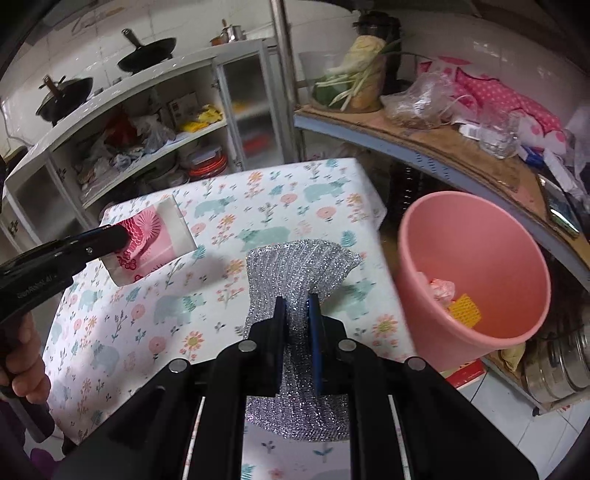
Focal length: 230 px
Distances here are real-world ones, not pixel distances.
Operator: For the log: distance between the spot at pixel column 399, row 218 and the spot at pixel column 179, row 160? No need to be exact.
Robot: 47in
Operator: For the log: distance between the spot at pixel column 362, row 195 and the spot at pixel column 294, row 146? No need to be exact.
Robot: 16in
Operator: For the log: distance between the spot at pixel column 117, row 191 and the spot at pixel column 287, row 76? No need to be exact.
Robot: 42in
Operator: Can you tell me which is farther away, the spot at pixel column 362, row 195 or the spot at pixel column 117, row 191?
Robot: The spot at pixel column 117, row 191
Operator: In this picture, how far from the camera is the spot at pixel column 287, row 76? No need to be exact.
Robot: 18in
